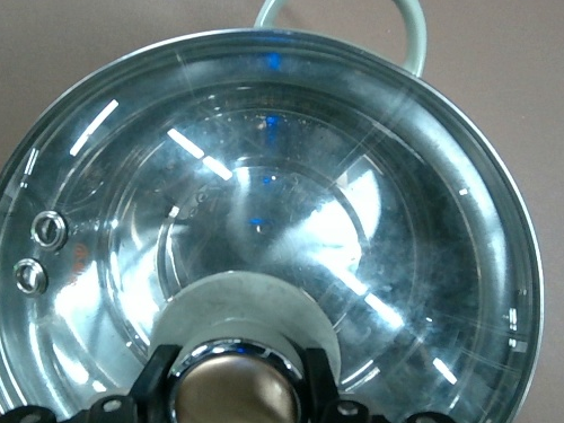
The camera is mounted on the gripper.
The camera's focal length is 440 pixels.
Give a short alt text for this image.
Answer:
A gripper at the knob of a glass pot lid, seen from above.
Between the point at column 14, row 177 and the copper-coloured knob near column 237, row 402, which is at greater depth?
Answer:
The point at column 14, row 177 is the farther one.
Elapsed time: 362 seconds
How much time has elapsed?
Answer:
The elapsed time is 362 seconds.
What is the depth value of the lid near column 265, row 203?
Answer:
Maybe 200 millimeters.
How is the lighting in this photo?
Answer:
Bright, with strong glare and reflections
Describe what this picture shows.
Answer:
A gripper is at the knob of a clear glass lid on a shiny metal pot with a pale green handle, all resting on a plain brownish surface.
